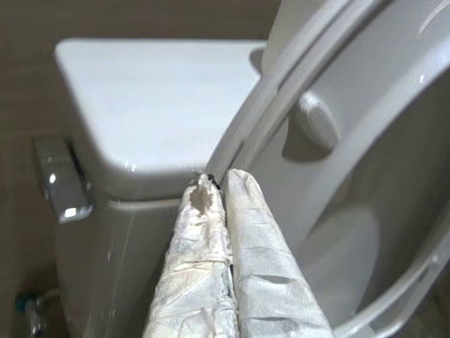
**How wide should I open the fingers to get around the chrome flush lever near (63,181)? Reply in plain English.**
Just about 2.6 centimetres.

